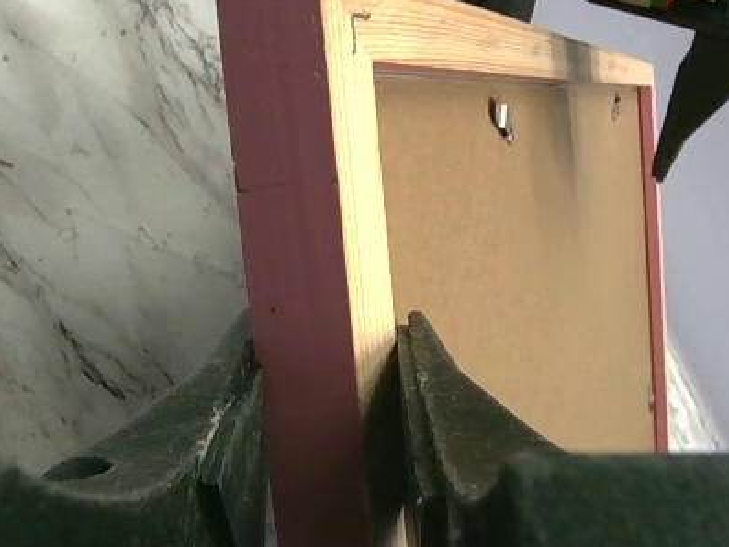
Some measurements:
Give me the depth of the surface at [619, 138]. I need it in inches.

14.5 inches.

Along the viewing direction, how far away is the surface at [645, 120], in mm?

417 millimeters.

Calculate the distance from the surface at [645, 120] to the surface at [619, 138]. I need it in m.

0.064 meters.

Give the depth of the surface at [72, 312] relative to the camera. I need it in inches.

8.7 inches.

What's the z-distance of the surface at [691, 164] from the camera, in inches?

29.6 inches.

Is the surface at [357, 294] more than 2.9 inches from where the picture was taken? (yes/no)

Yes.

